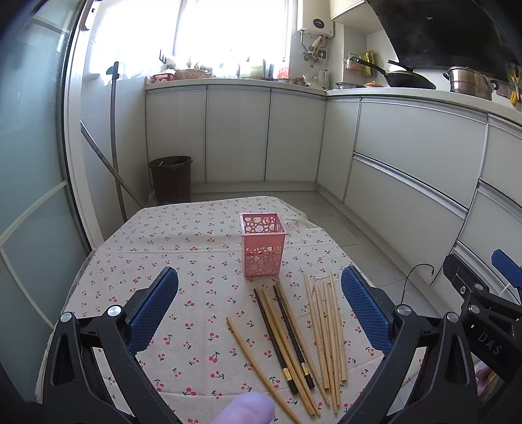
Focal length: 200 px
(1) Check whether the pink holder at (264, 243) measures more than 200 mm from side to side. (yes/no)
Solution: no
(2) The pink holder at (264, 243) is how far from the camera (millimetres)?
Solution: 337 mm
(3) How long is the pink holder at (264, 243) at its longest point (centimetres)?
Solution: 12.3 cm
